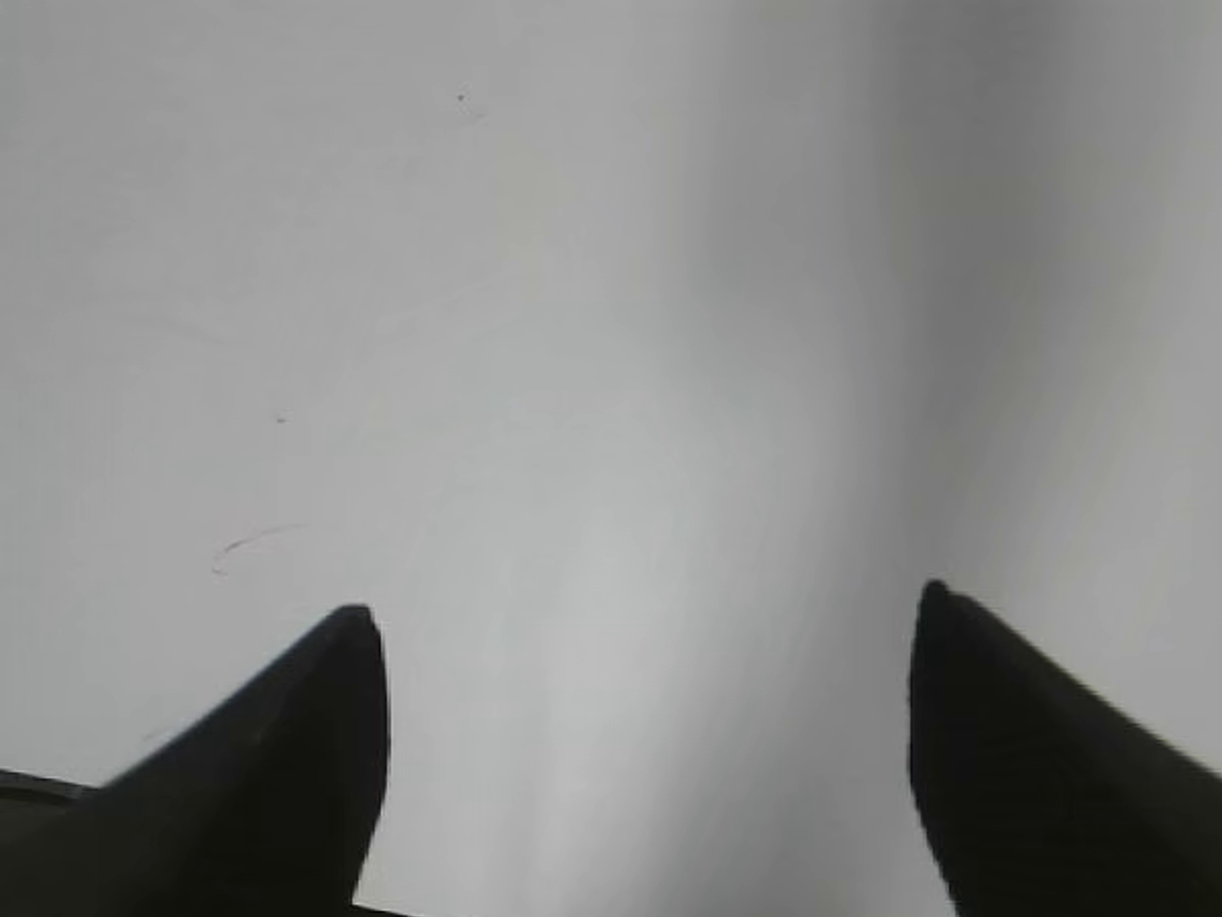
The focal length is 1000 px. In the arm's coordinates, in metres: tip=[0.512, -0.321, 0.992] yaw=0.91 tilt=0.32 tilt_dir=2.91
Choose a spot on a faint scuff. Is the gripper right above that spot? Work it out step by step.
Faint scuff: pixel (249, 541)
Going straight down, the gripper lands at: (718, 445)
Error right in the image ≈ -0.159 m
Error up in the image ≈ -0.035 m
Image right, in the arm's axes = (cos(yaw), sin(yaw)) = (cos(0.91), sin(0.91)) = (0.614, 0.790)
Image up, in the arm's axes = (-sin(yaw), cos(yaw)) = (-0.790, 0.614)
Move = error right * image right + error up * image up = -0.159 * (0.614, 0.790) + (-0.035) * (-0.790, 0.614) = (-0.070, -0.147) m
Target = tip + move = (0.512, -0.321) + (-0.070, -0.147) = (0.442, -0.468) m
Distance to move = sqrt((-0.070)^2 + (-0.147)^2) = 0.163 m
Lined up (within 0.02 m)? 0.163 >= 0.02, so no
